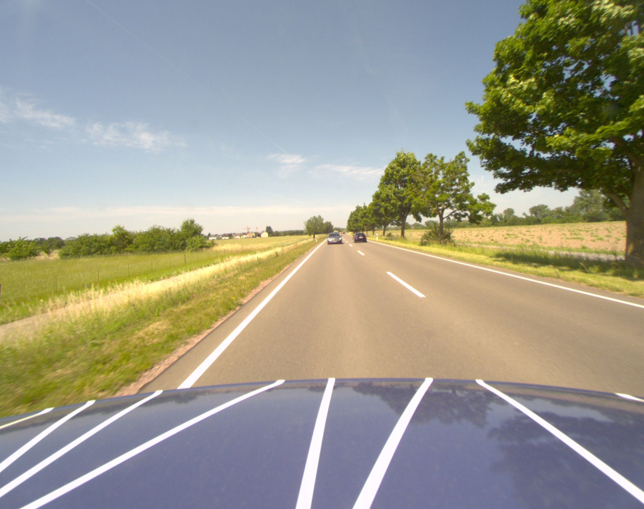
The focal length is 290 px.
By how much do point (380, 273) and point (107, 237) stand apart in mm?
55225

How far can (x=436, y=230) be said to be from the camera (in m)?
27.8

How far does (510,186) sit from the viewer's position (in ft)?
38.8

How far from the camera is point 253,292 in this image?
27.8 ft

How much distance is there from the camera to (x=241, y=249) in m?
49.1

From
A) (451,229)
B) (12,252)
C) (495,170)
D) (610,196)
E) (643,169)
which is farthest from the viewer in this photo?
(12,252)

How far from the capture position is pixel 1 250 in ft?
178

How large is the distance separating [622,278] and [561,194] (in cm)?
602

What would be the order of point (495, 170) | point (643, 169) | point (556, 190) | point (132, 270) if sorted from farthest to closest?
point (132, 270), point (556, 190), point (495, 170), point (643, 169)

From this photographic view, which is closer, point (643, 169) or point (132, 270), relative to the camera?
point (643, 169)

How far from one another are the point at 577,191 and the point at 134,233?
5905cm

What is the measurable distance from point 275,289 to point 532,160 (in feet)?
32.9

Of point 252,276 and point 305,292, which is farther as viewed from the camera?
point 252,276

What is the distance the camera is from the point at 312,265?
46.9 feet

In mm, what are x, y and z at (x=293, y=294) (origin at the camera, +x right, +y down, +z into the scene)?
(-745, 1073, 7853)

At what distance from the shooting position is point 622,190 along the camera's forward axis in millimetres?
9120

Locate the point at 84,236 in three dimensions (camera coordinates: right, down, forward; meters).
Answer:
(-39.33, -3.05, 49.24)

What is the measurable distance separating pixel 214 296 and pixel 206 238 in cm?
4675

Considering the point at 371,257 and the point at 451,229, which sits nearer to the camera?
the point at 371,257

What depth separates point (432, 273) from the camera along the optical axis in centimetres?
1068

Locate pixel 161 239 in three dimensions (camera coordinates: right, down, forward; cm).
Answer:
(-2625, -262, 4835)

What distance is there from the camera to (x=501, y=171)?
1107 centimetres

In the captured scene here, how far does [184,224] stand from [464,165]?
155ft
